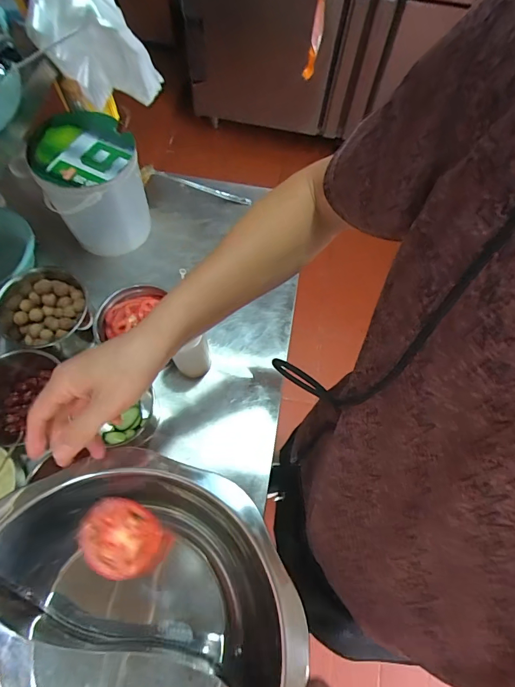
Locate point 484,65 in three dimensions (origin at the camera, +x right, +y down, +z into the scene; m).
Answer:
(0.112, -0.138, 0.195)

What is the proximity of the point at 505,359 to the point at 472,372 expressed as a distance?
0.021m

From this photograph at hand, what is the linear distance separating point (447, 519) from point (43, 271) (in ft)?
2.335

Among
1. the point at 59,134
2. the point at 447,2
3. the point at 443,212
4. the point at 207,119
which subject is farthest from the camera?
the point at 207,119

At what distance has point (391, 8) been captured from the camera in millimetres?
1396

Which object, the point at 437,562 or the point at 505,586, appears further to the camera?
the point at 437,562

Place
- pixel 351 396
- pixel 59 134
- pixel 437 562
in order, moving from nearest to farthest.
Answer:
pixel 437 562, pixel 351 396, pixel 59 134

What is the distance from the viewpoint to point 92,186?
653 millimetres

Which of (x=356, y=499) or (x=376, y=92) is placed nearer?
(x=356, y=499)

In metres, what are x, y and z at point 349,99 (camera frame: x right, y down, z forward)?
(0.409, -1.079, 1.749)

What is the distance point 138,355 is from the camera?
0.373 metres

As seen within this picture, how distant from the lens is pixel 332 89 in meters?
1.639

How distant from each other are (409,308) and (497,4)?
0.552ft

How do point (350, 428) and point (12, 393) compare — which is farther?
point (12, 393)

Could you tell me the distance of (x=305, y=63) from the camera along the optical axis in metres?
1.481

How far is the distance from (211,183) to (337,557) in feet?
2.636

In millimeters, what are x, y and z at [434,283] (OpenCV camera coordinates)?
(116, -39, 258)

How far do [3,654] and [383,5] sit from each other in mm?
1891

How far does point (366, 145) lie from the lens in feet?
1.009

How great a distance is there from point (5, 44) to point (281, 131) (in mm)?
1418

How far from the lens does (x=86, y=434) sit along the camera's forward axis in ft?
1.178

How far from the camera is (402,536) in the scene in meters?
0.291

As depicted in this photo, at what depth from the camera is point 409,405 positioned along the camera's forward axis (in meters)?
0.283
